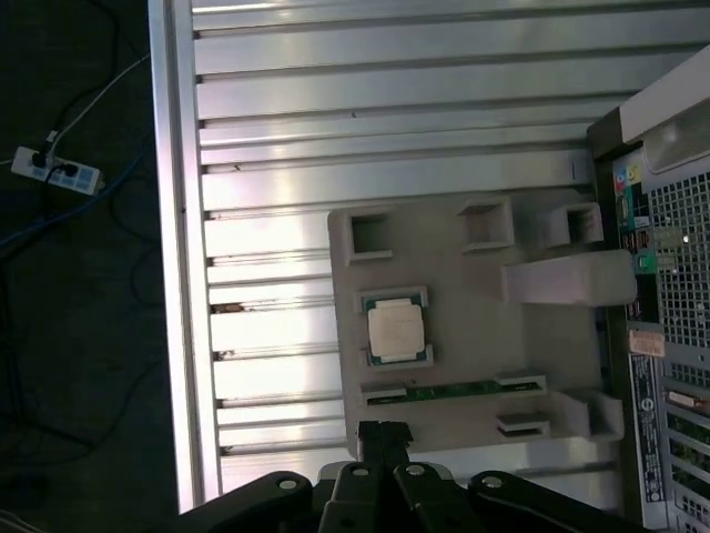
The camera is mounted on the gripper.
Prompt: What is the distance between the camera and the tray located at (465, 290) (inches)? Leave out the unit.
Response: 14.4

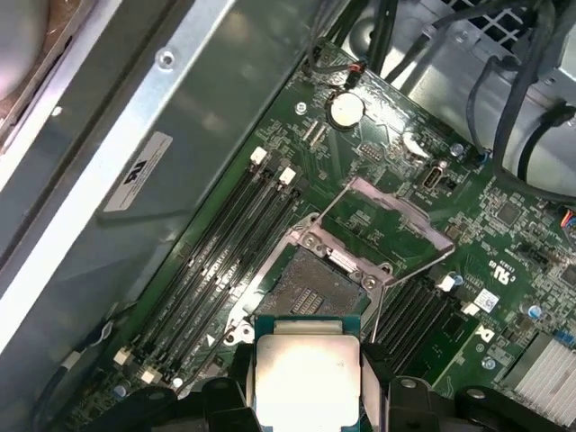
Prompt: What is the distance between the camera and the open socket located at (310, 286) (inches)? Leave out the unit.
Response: 8.9

